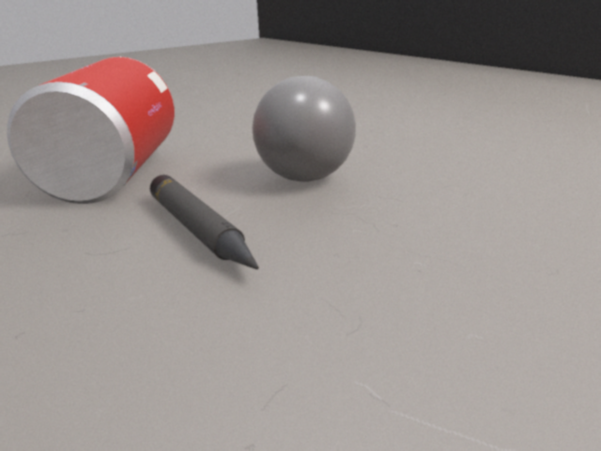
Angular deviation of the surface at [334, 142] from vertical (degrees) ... 1 degree
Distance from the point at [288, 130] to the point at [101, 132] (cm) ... 10.7cm
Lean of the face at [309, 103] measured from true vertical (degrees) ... 40 degrees
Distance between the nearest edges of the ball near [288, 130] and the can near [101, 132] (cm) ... 6.7cm
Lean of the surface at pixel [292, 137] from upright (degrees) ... 8 degrees
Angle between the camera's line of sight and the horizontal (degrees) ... 26 degrees
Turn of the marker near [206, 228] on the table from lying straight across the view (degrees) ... 57 degrees
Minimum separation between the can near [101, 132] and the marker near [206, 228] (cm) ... 1.3cm
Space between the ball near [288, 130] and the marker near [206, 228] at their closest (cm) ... 5.1cm
